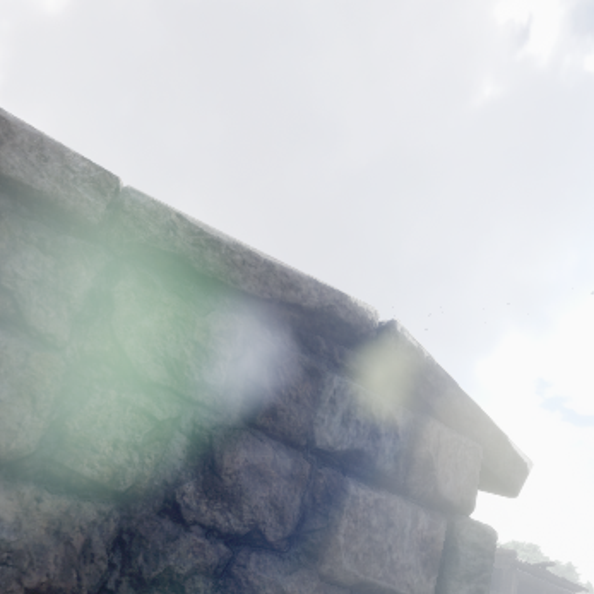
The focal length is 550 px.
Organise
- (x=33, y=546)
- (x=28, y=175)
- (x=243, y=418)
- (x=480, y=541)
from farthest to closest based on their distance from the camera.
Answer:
(x=480, y=541), (x=243, y=418), (x=28, y=175), (x=33, y=546)

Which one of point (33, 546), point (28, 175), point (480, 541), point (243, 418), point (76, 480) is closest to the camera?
point (33, 546)

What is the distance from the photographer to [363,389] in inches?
95.4

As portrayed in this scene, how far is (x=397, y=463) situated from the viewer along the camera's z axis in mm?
2407

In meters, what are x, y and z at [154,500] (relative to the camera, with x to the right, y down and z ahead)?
(-0.49, 0.72, 1.86)

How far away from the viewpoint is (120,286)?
80.0 inches

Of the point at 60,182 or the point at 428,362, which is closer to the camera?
the point at 60,182

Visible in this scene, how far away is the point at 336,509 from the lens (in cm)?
218

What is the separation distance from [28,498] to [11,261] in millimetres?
770

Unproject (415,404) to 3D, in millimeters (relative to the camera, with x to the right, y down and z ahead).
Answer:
(579, 534, 2584)

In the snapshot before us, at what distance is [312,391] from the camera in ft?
7.59

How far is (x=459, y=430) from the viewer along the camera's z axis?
2659 mm

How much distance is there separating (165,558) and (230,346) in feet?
2.67

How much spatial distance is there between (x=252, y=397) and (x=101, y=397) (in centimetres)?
57

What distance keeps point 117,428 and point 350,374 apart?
3.39ft

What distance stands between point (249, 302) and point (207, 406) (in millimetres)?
459

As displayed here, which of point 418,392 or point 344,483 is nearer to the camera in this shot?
point 344,483

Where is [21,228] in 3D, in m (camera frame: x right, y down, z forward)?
(-0.91, -0.21, 1.92)

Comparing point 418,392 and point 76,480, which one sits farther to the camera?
point 418,392

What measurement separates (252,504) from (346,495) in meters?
0.41

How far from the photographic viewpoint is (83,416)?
1834 millimetres

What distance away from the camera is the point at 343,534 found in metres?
2.13

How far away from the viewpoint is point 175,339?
81.7 inches
